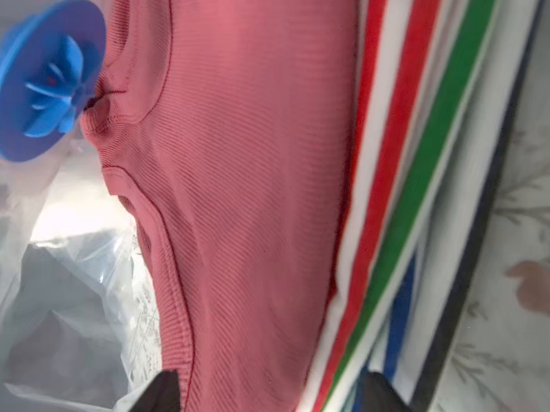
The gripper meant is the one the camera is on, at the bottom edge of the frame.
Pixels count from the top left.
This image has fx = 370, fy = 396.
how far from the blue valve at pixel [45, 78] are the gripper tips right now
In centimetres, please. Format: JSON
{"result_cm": 10.3}
